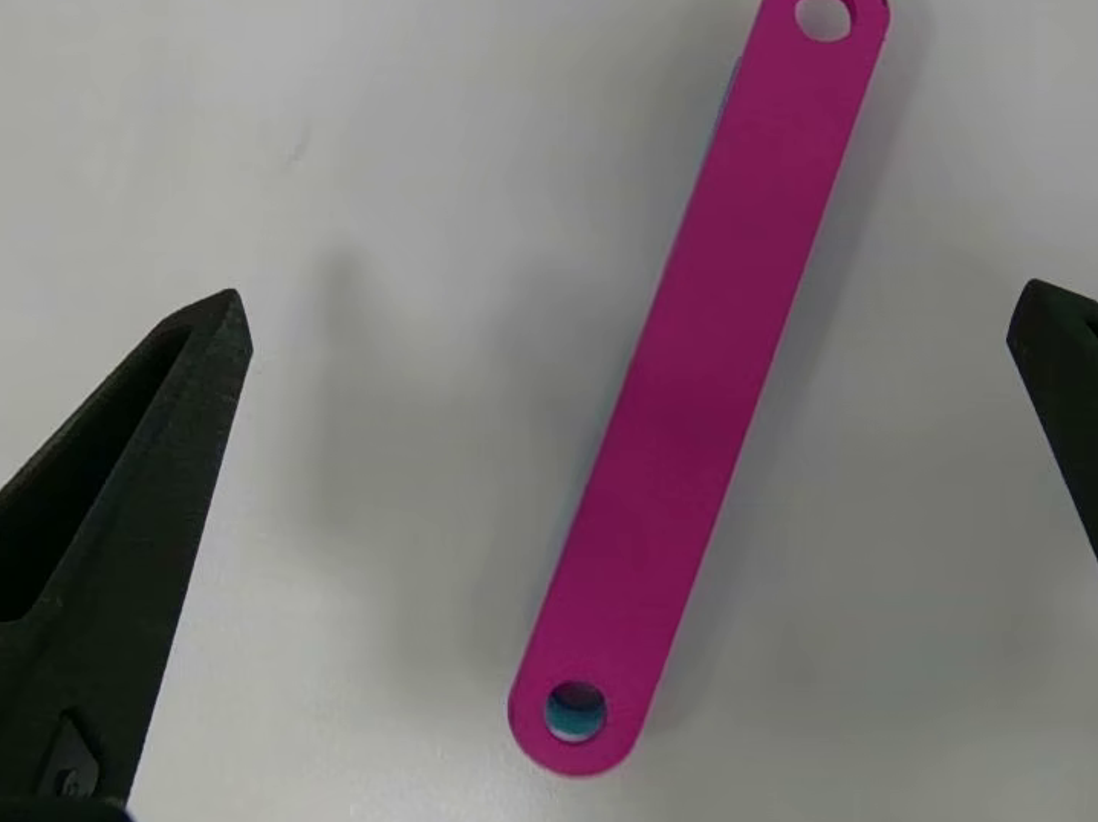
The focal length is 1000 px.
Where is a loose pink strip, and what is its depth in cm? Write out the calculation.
Location: (707, 367)
Endpoints: (636, 343), (764, 389)
Size in pixels = √((764 - 636)² + (389 - 343)²) = 136 px
Actual size ≈ 2.0 cm
Distance = focal length · actual size / size in pixels = 1000 · 2.0 / 136 = 14.7 cm
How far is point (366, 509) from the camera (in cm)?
16.2
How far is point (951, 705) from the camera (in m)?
0.16
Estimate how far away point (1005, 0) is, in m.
0.17
